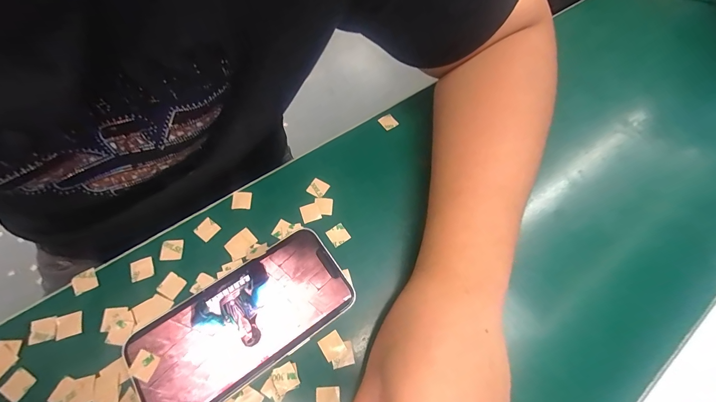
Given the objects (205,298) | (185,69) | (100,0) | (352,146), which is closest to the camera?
(100,0)

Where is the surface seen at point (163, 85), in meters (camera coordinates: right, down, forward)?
(-0.120, -0.071, 0.195)

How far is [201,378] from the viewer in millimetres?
200

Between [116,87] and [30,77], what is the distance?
0.124ft

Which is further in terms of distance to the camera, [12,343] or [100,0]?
[12,343]

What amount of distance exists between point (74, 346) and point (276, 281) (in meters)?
0.137

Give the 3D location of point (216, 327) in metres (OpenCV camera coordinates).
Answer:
(-0.095, 0.085, 0.213)

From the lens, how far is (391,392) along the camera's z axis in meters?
0.153

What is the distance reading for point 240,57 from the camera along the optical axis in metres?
0.201

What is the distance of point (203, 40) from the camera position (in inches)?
7.11

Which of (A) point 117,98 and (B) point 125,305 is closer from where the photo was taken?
(A) point 117,98

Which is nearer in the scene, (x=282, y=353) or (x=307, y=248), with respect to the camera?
(x=282, y=353)

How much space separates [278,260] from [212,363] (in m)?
0.076

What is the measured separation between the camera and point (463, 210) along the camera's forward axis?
0.207 m

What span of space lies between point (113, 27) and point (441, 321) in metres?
0.228

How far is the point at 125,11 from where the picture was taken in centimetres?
15.6

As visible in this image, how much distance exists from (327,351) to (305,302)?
36 millimetres

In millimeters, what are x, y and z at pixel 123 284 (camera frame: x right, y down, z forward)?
(-170, 60, 229)

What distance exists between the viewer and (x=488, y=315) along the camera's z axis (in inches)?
7.11

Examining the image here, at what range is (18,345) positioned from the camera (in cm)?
20.9

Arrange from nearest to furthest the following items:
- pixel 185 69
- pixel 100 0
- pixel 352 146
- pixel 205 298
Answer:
pixel 100 0, pixel 185 69, pixel 205 298, pixel 352 146

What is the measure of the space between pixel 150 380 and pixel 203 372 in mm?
32

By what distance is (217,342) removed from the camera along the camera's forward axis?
0.687ft
